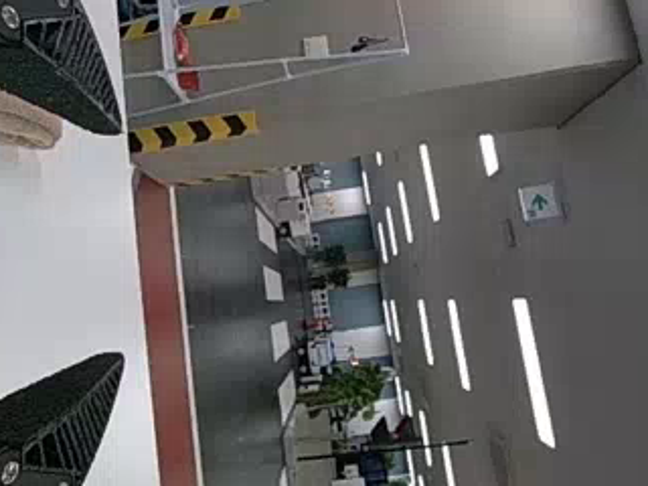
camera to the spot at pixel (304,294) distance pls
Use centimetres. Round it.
About 992 cm
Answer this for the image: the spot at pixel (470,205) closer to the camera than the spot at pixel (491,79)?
No
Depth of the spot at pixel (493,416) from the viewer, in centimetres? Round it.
About 541 cm
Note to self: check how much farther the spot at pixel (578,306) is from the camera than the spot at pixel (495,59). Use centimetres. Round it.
About 91 cm
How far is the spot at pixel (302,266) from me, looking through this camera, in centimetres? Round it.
About 993 cm
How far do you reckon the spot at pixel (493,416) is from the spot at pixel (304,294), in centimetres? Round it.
About 523 cm
